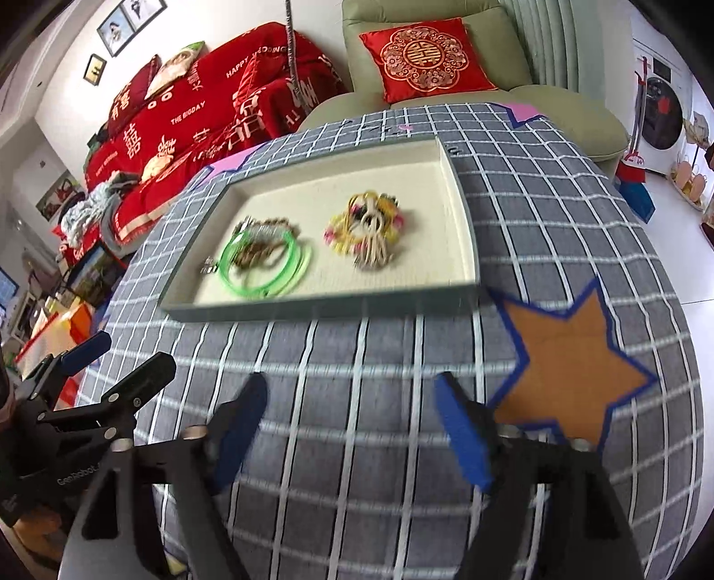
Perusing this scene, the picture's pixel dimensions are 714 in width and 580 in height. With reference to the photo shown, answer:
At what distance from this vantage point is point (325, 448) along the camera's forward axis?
0.490 feet

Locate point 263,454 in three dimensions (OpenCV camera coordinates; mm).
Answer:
(-63, 110, 155)

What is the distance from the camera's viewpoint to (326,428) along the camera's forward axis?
0.16m

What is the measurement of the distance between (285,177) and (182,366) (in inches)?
10.14

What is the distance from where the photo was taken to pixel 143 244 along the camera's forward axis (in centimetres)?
40.5

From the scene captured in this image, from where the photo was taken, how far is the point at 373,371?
0.17 meters

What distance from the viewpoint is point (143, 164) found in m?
1.44

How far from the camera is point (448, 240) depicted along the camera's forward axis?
8.57 inches

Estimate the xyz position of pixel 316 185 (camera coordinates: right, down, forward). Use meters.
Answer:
(-0.049, -0.130, 0.323)

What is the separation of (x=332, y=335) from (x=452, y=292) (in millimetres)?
88

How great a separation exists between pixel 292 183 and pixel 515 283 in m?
0.29

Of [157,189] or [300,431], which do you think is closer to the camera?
[300,431]

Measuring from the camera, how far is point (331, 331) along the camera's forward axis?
19.7 cm

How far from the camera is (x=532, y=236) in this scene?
199 millimetres

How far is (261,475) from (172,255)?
1.136ft

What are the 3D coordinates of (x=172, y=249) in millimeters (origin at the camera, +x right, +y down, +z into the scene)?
(-286, -68, 360)

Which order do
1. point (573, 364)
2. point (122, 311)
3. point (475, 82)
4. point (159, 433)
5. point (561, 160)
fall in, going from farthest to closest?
point (475, 82) > point (122, 311) > point (561, 160) > point (159, 433) > point (573, 364)

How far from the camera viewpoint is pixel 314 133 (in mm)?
461

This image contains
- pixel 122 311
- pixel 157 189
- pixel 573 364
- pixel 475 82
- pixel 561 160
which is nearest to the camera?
pixel 573 364

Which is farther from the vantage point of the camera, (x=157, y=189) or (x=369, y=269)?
(x=157, y=189)

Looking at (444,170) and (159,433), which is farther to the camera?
(444,170)

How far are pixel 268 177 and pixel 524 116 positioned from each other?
428 mm

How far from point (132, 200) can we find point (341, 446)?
5.810 feet
